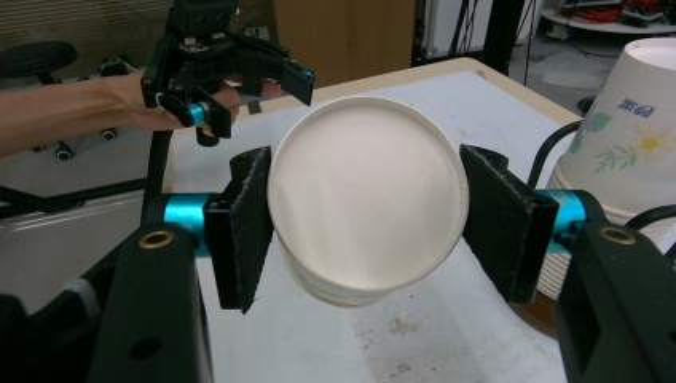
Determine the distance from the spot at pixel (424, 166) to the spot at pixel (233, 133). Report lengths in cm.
44.9 cm
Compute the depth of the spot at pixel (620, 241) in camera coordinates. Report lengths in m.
0.068 m
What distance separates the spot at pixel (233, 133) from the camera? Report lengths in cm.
50.6 cm
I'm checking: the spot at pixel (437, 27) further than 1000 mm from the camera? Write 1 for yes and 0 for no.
1
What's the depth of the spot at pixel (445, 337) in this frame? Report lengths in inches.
10.2 in
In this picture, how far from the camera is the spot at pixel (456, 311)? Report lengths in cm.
27.4 cm
